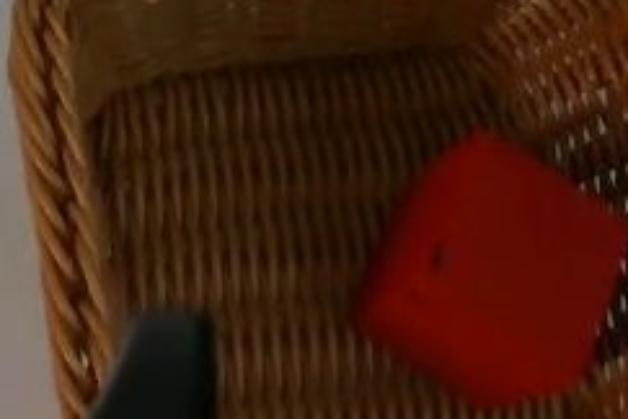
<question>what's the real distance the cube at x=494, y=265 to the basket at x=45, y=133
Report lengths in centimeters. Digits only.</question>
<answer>11.9</answer>
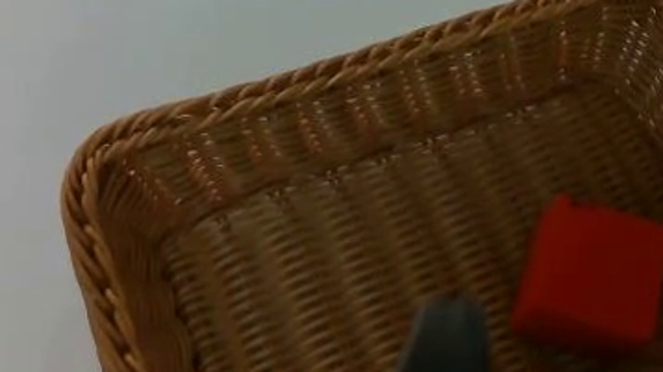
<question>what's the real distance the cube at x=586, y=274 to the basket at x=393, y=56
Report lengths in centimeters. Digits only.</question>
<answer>12.3</answer>
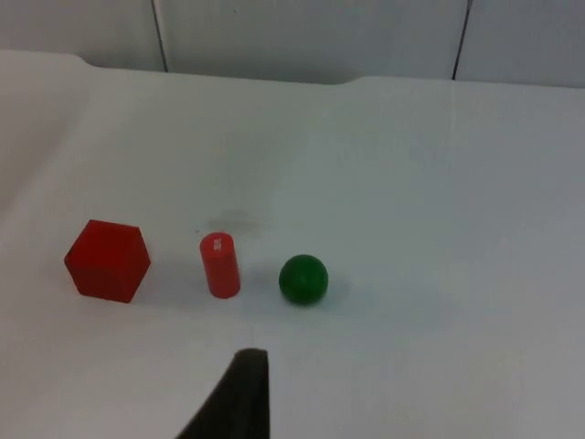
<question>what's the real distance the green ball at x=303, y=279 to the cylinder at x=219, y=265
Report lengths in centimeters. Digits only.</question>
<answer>7.2</answer>
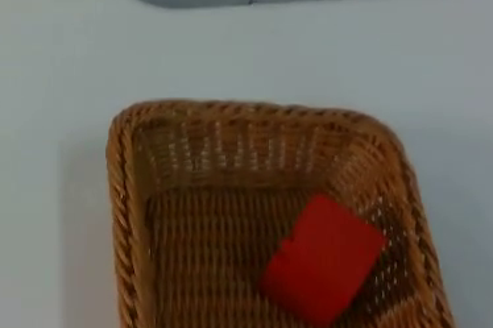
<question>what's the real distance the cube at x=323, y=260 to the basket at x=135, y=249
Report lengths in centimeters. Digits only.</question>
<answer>10.5</answer>
